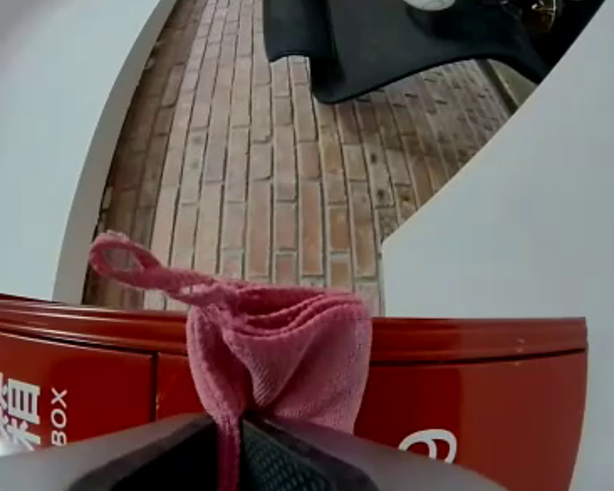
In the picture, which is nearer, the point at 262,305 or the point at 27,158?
the point at 262,305

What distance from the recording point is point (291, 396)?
0.101 metres

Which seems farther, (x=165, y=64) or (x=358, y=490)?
(x=165, y=64)

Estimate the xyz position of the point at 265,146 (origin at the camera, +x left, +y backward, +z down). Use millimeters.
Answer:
(99, -665, -264)

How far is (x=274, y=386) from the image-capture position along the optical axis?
0.320 ft

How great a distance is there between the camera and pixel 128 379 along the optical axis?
9.3cm

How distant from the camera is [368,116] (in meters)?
0.755

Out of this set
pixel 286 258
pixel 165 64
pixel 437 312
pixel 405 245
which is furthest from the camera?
pixel 165 64

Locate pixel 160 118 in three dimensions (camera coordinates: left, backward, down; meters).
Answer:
(0.420, -0.669, -0.414)

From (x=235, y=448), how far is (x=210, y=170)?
0.643 metres

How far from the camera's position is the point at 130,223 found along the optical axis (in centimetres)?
53.6

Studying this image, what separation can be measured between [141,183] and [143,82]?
1.529 feet

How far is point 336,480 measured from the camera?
5.2cm

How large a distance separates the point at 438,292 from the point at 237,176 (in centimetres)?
49.9

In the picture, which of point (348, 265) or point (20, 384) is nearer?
point (20, 384)

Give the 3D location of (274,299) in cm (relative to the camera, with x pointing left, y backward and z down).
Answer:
(1.4, -10.8, 2.3)

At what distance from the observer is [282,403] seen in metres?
0.099

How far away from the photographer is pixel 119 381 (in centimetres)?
9.2

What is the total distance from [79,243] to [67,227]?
0.054m

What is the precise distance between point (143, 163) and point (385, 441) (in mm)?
770

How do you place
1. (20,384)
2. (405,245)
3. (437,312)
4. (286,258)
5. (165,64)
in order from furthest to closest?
(165,64), (286,258), (405,245), (437,312), (20,384)

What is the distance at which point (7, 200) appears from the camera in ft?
1.199

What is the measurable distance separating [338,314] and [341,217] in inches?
20.37
